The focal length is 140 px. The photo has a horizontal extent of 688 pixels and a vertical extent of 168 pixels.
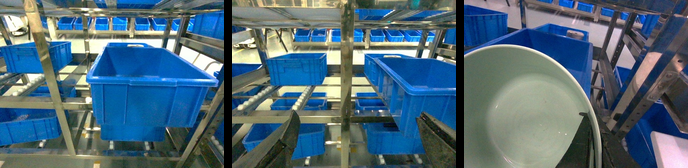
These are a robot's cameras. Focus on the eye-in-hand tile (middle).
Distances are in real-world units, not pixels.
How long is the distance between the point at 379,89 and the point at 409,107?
0.33m

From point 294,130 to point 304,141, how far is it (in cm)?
79.3

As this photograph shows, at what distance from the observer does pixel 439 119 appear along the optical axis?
0.41 meters

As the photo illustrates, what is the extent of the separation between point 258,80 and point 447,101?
1172 mm

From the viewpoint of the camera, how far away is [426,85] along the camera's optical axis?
853 mm

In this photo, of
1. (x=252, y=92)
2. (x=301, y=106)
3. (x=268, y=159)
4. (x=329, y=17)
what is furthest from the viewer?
(x=252, y=92)

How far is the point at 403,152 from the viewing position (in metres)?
0.87

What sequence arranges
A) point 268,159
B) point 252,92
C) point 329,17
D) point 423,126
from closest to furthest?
point 268,159 < point 423,126 < point 329,17 < point 252,92

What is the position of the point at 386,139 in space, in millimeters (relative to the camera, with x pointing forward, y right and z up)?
(824, 225, -308)

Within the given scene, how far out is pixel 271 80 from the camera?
838mm

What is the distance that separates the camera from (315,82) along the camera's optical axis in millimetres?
869

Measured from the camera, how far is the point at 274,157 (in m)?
0.07

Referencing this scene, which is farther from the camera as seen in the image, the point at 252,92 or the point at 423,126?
the point at 252,92

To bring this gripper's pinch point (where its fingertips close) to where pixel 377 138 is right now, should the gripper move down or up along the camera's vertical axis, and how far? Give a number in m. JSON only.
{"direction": "down", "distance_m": 0.277}

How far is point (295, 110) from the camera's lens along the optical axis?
60.0cm

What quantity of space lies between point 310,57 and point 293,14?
701mm

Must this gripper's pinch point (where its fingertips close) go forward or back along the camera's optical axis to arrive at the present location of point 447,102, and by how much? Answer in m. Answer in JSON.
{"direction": "forward", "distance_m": 0.277}

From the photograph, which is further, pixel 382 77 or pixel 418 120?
pixel 382 77

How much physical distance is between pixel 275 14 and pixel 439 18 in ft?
2.19

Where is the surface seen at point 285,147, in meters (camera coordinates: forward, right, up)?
(0.082, -0.037, -0.036)

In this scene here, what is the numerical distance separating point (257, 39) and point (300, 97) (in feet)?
2.20

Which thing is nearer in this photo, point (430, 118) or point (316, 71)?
point (430, 118)

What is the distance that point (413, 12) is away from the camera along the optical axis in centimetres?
46.7

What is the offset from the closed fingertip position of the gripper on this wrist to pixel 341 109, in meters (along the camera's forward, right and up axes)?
(0.446, -0.031, -0.064)

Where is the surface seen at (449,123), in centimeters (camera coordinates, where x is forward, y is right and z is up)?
(41.5, 30.0, -11.0)

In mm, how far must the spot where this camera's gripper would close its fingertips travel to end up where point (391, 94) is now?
466

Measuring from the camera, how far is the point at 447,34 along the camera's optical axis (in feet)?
3.97
